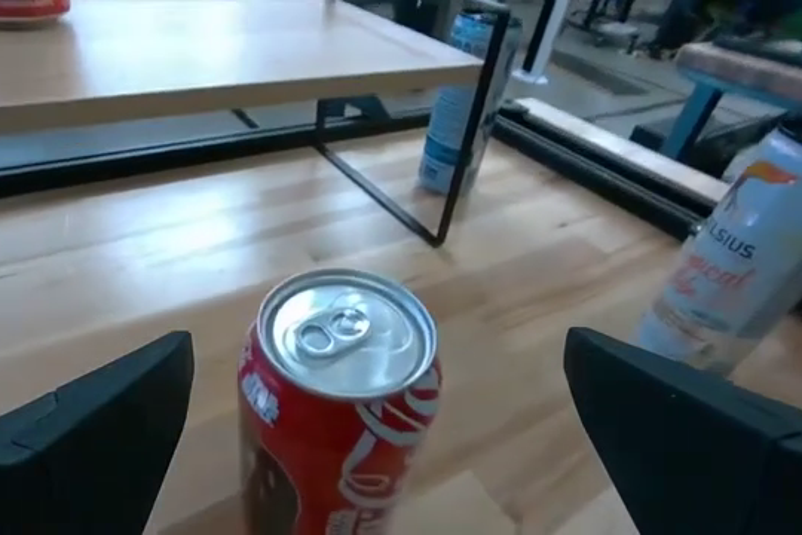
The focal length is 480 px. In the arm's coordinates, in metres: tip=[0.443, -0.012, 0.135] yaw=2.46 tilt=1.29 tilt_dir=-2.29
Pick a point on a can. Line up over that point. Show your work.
Can: pixel (339, 370)
Going straight down, the gripper lands at: (355, 440)
Error right in the picture ≈ -0.006 m
Error up in the picture ≈ 0.015 m
Picture right, in the arm's axes = (cos(yaw), sin(yaw)) = (cos(2.46), sin(2.46)) = (-0.777, 0.630)
Picture up, in the arm's axes = (-sin(yaw), cos(yaw)) = (-0.630, -0.777)
Move = error right * picture right + error up * picture up = -0.006 * (-0.777, 0.630) + 0.015 * (-0.630, -0.777) = (-0.005, -0.015) m
Target = tip + move = (0.443, -0.012) + (-0.005, -0.015) = (0.438, -0.027) m
Length of the move = sqrt((-0.005)^2 + (-0.015)^2) = 0.016 m
Already lined up (within 0.02 m)? 0.016 < 0.02, so yes
